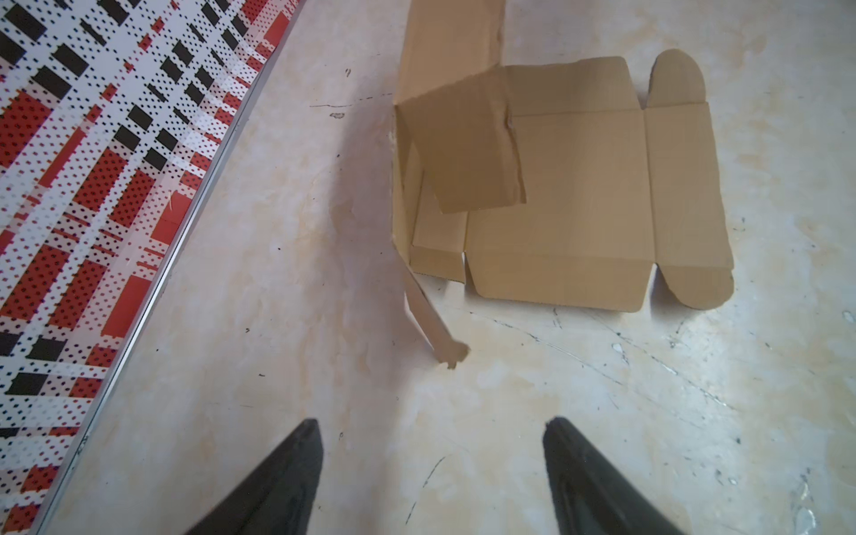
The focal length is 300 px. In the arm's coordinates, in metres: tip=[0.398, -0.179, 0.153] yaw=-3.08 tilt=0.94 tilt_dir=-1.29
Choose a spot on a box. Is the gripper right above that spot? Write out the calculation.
Box: at (578, 194)
Where the gripper would land: (488, 425)
Offset right in the picture ≈ 0.088 m
Offset up in the picture ≈ 0.153 m
Picture right, in the arm's axes = (cos(yaw), sin(yaw)) = (cos(-3.08), sin(-3.08)) = (-0.998, -0.062)
Picture up, in the arm's axes = (-sin(yaw), cos(yaw)) = (0.062, -0.998)
Move = offset right × picture right + offset up × picture up = 0.088 × (-0.998, -0.062) + 0.153 × (0.062, -0.998) = (-0.078, -0.158) m
Target = tip + move = (0.398, -0.179) + (-0.078, -0.158) = (0.320, -0.337) m
Distance to move = √((-0.078)² + (-0.158)²) = 0.176 m
Lined up (within 0.02 m)? 0.176 ≥ 0.02, so no
